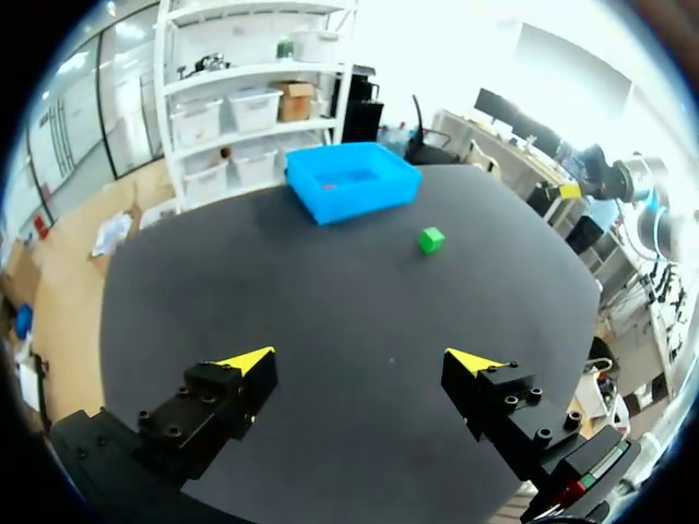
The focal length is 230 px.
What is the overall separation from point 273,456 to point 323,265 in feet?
0.845

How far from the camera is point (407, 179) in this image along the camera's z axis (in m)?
0.415

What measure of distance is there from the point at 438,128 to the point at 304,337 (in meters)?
2.919

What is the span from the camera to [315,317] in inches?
10.81

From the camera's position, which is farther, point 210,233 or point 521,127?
point 521,127

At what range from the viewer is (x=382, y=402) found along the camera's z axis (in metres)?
0.221

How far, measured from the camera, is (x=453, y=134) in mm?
2353

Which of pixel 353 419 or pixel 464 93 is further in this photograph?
pixel 464 93

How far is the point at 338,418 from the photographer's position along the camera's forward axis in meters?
0.202

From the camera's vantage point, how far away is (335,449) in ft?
0.588

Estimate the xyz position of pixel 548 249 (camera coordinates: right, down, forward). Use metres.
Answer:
(0.555, -0.052, 0.507)

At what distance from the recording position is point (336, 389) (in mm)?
223

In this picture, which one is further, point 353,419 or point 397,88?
point 397,88

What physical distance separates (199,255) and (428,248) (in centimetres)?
37.6

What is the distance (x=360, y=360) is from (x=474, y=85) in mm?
3358

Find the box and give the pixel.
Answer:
(352, 180)

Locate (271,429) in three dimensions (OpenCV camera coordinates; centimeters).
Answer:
(-9.0, 16.6, 18.0)

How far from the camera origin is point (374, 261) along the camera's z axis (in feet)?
1.149
